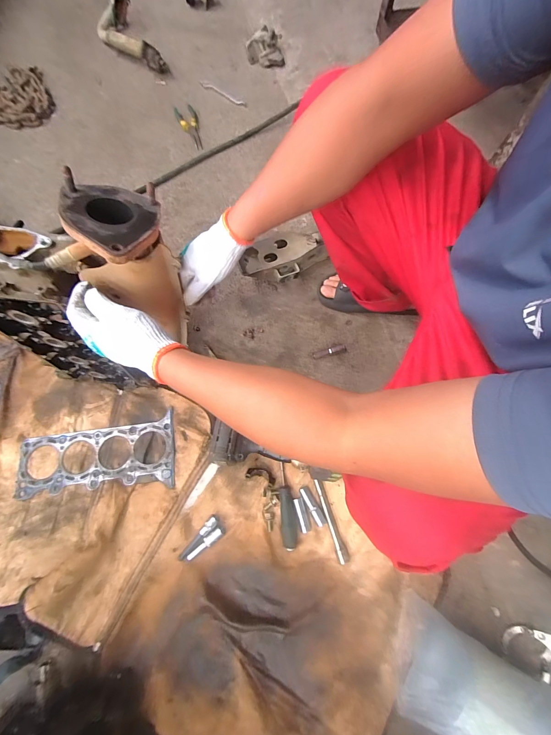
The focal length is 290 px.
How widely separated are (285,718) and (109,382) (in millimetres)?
688

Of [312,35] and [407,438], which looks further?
[312,35]

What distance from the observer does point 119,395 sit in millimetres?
656

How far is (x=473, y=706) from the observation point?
43.9 centimetres

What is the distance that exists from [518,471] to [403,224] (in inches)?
14.29

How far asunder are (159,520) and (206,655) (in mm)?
235

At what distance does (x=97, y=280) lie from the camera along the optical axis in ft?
1.285

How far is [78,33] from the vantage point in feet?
3.931

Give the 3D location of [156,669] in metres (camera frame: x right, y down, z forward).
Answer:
(-0.202, 0.512, 0.491)

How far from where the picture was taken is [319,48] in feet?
3.369

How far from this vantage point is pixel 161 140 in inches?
36.37

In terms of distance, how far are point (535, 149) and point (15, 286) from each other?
577 mm

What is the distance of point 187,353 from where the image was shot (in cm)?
33.6

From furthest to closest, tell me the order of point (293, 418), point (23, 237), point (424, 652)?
point (424, 652) → point (23, 237) → point (293, 418)

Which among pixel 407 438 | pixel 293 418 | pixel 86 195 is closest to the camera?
pixel 407 438

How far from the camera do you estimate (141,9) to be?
46.18 inches

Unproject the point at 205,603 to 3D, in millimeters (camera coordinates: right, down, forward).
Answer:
(-128, 434, 532)

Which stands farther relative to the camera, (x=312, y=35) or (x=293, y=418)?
(x=312, y=35)

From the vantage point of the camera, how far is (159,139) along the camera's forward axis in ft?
3.032

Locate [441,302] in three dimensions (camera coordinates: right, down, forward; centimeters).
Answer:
(22.8, -8.9, 40.2)

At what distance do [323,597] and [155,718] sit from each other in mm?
327

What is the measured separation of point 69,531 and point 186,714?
0.367 meters
